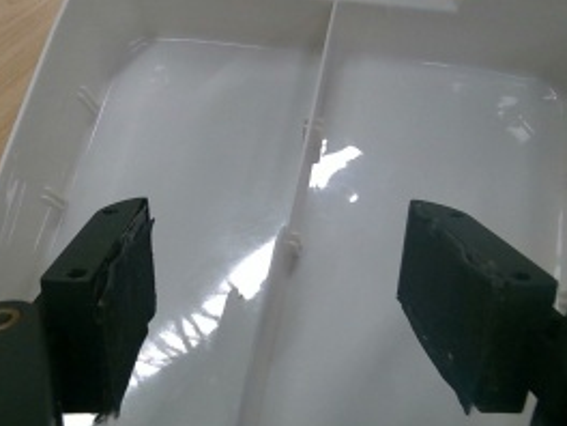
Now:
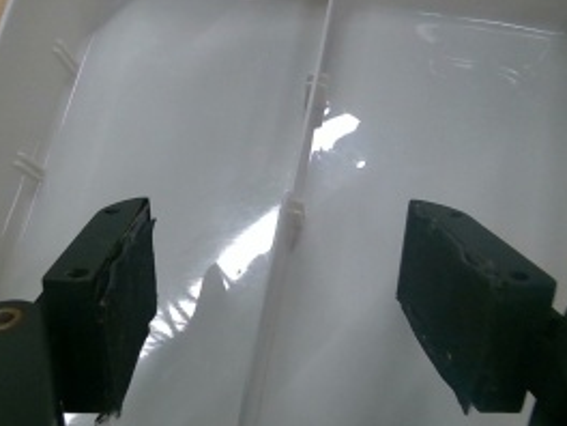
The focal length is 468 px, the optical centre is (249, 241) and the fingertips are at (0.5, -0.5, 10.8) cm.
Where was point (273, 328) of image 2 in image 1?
[272, 345]
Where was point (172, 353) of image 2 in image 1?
[177, 365]
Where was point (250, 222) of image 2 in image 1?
[251, 251]
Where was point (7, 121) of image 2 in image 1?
[37, 159]
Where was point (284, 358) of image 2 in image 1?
[282, 372]
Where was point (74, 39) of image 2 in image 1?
[96, 84]
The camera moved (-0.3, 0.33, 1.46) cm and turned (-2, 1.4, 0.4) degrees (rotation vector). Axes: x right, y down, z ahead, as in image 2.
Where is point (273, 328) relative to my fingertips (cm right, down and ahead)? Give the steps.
Match in image 1: (272, 345)
Lens distortion: small
Corrected for the turn = (272, 345) rotated by (2, -1.4, -0.4) degrees = (261, 328)
Parallax in x = 261 − 273 = -12 px
Pixels from centre = 261 − 249 = 12 px
Depth = (focal length × move right − pixels from centre × move ahead) / parallax = (468 × (-0.3) − 12 × 1.46) / (-12) = (-140.4 − 17.52) / (-12) = -157.92 / (-12) = 13.2 cm
Right of the camera = (x − centre x) × depth / focal length = (273 − 249) × 13.2 / 468 = 0.7 cm
Down from the camera = (y − centre y) × depth / focal length = (328 − 241) × 13.2 / 468 = 2.5 cm
Offset = (right, down, depth) − fingertips = (0.7, 2.5, 13.2) − (0.5, -0.5, 10.8) = (0.2, 3.0, 2.4) cm
Would the fingertips close on that exact spot? no
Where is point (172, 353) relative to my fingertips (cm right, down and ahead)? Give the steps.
Match in image 1: (177, 365)
Lens distortion: small
Corrected for the turn = (177, 365) rotated by (2, -1.4, -0.4) degrees = (167, 349)
Parallax in x = 167 − 172 = -5 px, too small to triangulate
Estimated depth ≈ 13.4 cm
Right of the camera = (x − centre x) × depth / focal length = (172 − 249) × 13.4 / 468 = -2.2 cm
Down from the camera = (y − centre y) × depth / focal length = (353 − 241) × 13.4 / 468 = 3.2 cm
Offset = (right, down, depth) − fingertips = (-2.2, 3.2, 13.4) − (0.5, -0.5, 10.8) = (-2.7, 3.7, 2.6) cm
Would the fingertips close on that exact spot? no
